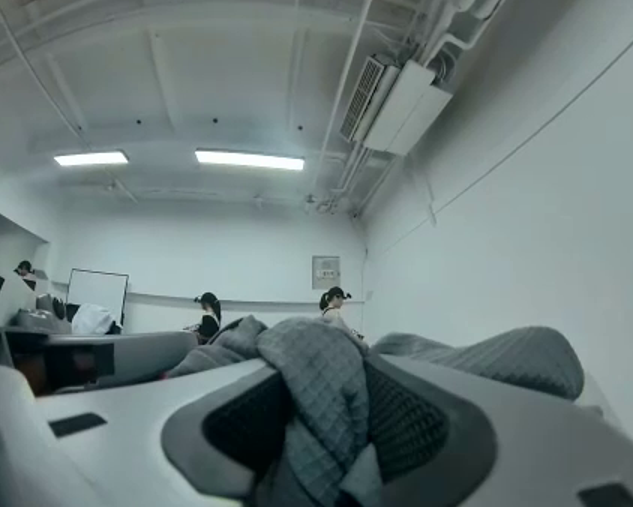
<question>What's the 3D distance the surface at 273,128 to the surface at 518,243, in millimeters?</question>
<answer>approx 2854 millimeters</answer>
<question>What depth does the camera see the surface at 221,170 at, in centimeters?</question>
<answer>I'd say 318.9 centimeters.</answer>
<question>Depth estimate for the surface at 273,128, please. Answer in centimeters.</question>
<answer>About 264.5 centimeters.</answer>
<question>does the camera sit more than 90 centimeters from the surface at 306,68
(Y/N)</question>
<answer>Y.</answer>
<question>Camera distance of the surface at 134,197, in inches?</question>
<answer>Maybe 127.9 inches.</answer>
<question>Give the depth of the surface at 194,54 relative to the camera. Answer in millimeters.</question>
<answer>I'd say 1678 millimeters.</answer>
